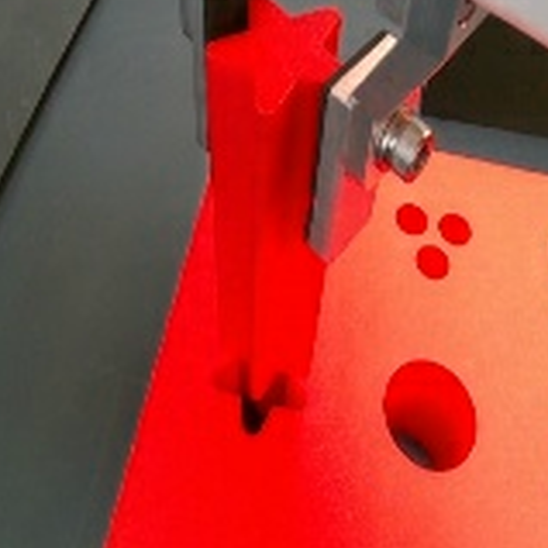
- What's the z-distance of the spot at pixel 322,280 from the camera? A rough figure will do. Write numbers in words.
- sixteen centimetres
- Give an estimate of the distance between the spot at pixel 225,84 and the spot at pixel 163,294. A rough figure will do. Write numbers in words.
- eighteen centimetres
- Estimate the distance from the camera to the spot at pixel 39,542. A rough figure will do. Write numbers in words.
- twenty-three centimetres
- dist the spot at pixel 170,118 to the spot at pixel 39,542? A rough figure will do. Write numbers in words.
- twenty-one centimetres
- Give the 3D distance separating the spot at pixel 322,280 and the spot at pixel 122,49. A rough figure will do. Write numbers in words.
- twenty-nine centimetres
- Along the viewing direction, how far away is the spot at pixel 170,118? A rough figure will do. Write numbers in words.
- thirty-six centimetres
